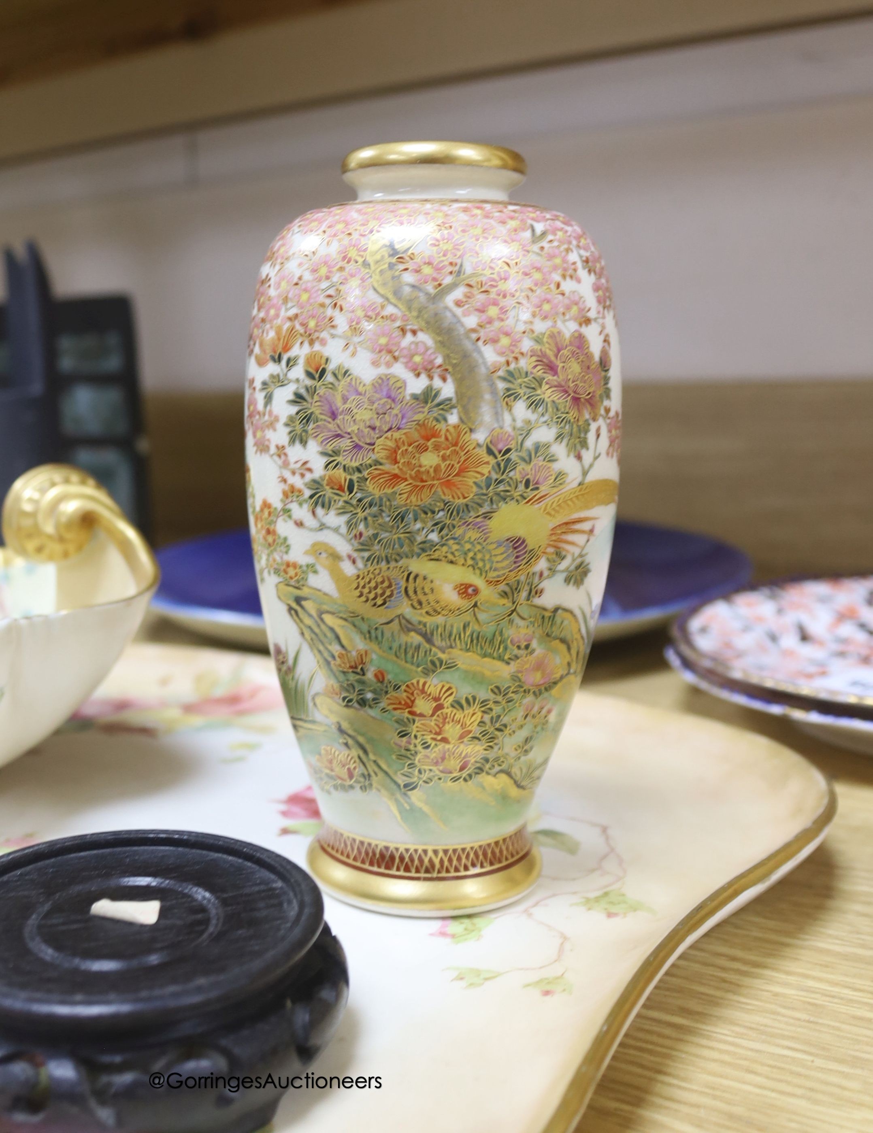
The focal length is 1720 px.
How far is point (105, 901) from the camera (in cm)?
34.8
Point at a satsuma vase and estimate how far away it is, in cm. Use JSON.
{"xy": [433, 510], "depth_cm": 37.7}
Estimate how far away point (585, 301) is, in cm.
38.8
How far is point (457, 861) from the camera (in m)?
0.414
